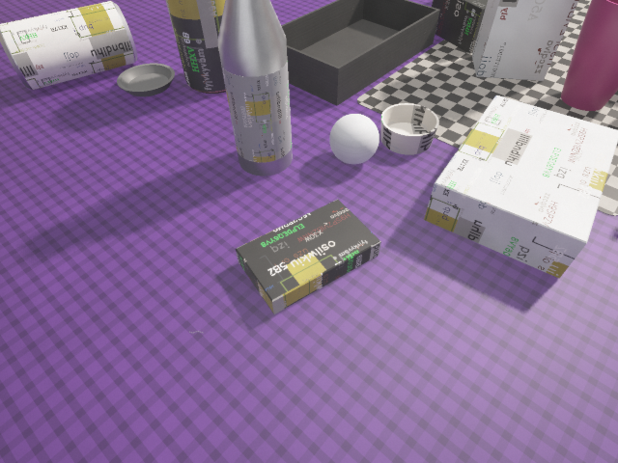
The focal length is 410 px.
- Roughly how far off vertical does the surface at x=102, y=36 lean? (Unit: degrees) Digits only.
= 24
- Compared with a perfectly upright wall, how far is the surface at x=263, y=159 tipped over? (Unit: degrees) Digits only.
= 1
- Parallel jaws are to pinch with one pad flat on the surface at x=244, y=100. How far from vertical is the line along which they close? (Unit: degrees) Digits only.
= 90
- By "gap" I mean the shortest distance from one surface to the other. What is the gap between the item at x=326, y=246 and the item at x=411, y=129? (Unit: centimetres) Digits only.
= 9.3
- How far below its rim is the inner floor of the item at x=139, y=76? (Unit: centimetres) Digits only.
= 0.8
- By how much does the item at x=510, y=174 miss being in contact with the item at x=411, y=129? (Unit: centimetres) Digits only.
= 3.1
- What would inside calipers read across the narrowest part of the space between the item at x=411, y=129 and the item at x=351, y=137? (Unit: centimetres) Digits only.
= 1.2
